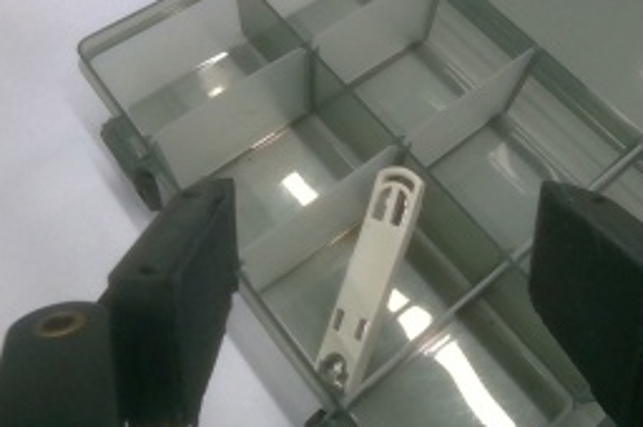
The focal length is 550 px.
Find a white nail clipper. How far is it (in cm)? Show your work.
Position in the image: (393, 207)
Endpoints: (348, 271), (391, 286)
Size in the image = sqrt((391 - 348)^2 + (286 - 271)^2) = 46 px
True size: about 1.4 cm
Distance from the camera = focal length * true size / size in the image = 550 * 1.4 / 46 = 16.7 cm
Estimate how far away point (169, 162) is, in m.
0.183
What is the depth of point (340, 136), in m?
0.213
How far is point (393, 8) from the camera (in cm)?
20.6
